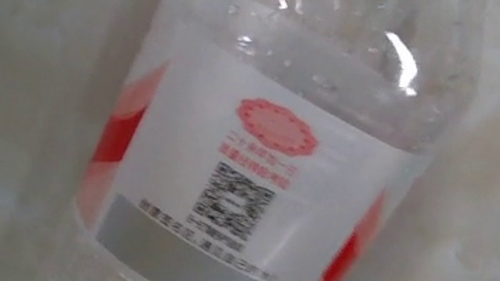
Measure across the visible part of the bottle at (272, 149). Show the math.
True size ≈ 5.5 cm
Edge pixels: (127, 83), (395, 206)
Size in pixels = √((395 − 127)² + (206 − 83)²) = 295 px
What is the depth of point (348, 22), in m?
0.106
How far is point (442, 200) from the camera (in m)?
0.153
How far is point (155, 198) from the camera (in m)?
0.102
